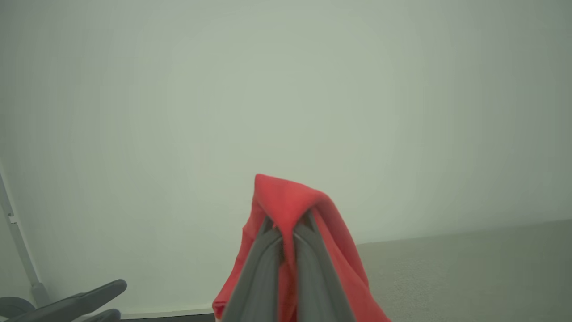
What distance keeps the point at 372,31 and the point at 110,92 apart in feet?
2.603

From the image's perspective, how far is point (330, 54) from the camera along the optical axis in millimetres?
636

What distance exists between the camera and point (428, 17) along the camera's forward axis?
615mm

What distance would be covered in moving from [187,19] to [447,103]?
2.683 feet

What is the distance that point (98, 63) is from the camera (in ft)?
2.063

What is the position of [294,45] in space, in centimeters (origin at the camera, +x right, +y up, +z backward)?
(2.9, 38.2, -63.2)

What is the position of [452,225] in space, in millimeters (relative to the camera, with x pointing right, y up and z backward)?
(612, -171, -784)

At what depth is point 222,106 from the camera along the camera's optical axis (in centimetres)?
66.9

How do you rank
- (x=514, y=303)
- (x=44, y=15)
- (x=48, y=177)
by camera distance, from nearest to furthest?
1. (x=514, y=303)
2. (x=44, y=15)
3. (x=48, y=177)

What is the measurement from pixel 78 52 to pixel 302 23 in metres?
0.659

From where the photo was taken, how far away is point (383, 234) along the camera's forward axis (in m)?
0.780

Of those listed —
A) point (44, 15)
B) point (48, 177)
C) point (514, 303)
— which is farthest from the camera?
point (48, 177)

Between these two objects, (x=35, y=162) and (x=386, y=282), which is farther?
(x=35, y=162)

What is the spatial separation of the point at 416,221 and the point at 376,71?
1.725ft

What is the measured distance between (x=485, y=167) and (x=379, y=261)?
0.565 meters

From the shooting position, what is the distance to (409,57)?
25.17 inches

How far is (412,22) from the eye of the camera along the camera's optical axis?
61.7cm

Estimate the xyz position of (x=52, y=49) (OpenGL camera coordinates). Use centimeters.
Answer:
(-69.0, 38.2, -61.2)

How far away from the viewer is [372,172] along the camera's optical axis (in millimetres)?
728

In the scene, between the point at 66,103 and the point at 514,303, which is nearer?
the point at 514,303

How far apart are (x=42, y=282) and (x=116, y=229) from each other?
1.266ft

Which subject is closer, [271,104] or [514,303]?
[514,303]

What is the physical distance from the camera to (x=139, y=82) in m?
0.646
